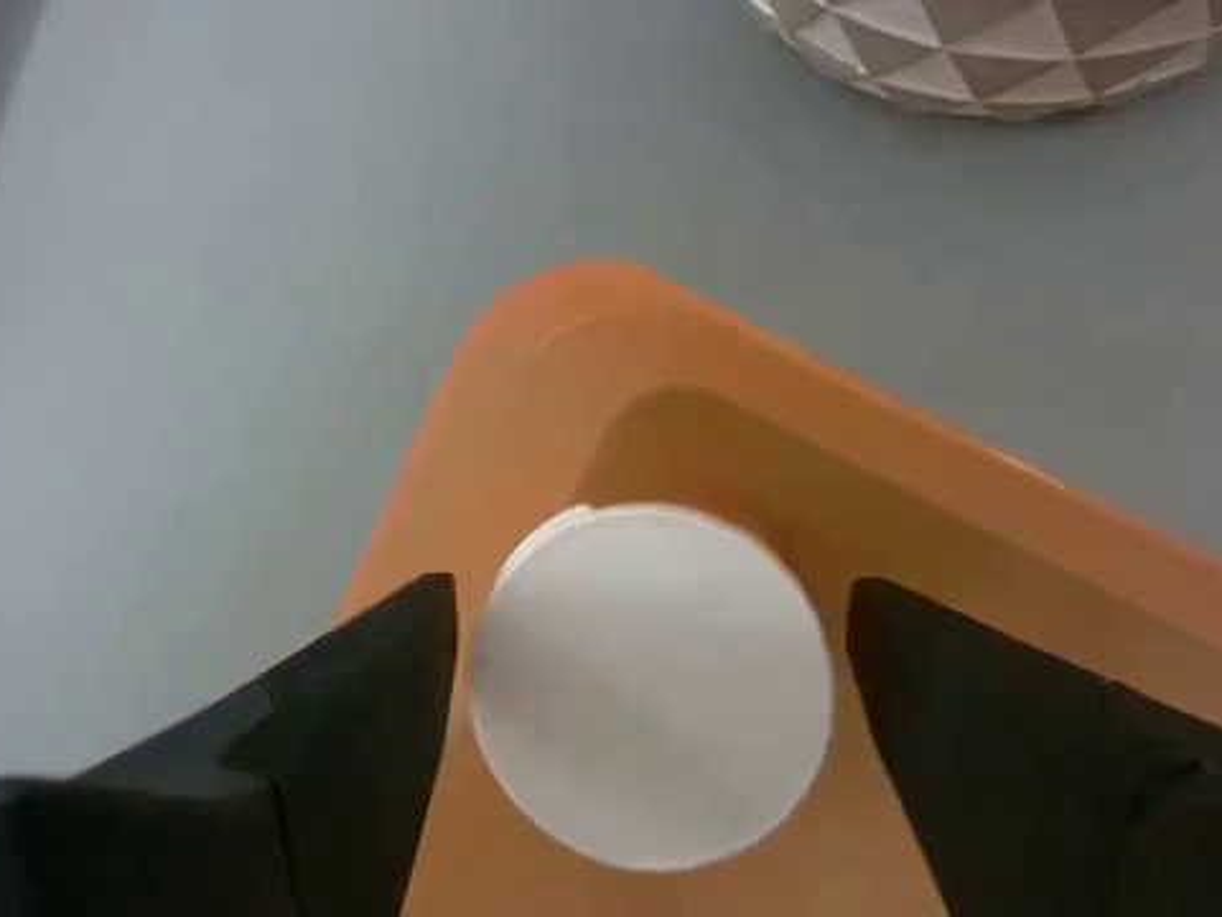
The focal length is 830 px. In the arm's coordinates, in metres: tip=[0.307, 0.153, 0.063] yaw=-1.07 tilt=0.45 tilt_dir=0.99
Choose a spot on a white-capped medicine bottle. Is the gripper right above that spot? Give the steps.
White-capped medicine bottle: at (650, 676)
Where the gripper would land: (658, 609)
Offset right in the picture ~ 0.001 m
Offset up in the picture ~ -0.006 m
Picture right, in the arm's axes = (cos(yaw), sin(yaw)) = (cos(-1.07), sin(-1.07)) = (0.480, -0.877)
Picture up, in the arm's axes = (-sin(yaw), cos(yaw)) = (0.877, 0.480)
Move = offset right * picture right + offset up * picture up = 0.001 * (0.480, -0.877) + (-0.006) * (0.877, 0.480) = (-0.005, -0.004) m
Target = tip + move = (0.307, 0.153) + (-0.005, -0.004) = (0.302, 0.149) m
Length of the move = sqrt((-0.005)**2 + (-0.004)**2) = 0.006 m
Lined up (within 0.02 m)? 0.006 < 0.02, so yes
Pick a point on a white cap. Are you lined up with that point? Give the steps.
White cap: at (523, 689)
Where the gripper would land: (658, 609)
Offset right in the picture ~ -0.015 m
Offset up in the picture ~ -0.008 m
Picture right, in the arm's axes = (cos(yaw), sin(yaw)) = (cos(-1.07), sin(-1.07)) = (0.480, -0.877)
Picture up, in the arm's axes = (-sin(yaw), cos(yaw)) = (0.877, 0.480)
Move = offset right * picture right + offset up * picture up = -0.015 * (0.480, -0.877) + (-0.008) * (0.877, 0.480) = (-0.014, 0.009) m
Target = tip + move = (0.307, 0.153) + (-0.014, 0.009) = (0.293, 0.162) m
Length of the move = sqrt((-0.014)**2 + 0.009**2) = 0.017 m
Lined up (within 0.02 m)? 0.017 < 0.02, so yes
